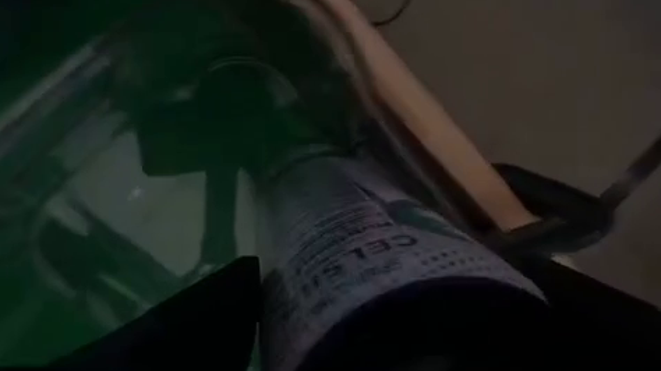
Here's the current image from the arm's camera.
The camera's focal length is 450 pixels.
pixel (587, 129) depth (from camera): 113cm
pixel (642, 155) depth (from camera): 118cm
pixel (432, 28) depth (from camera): 100cm
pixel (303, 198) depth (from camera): 12cm
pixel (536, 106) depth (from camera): 109cm
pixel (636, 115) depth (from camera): 115cm
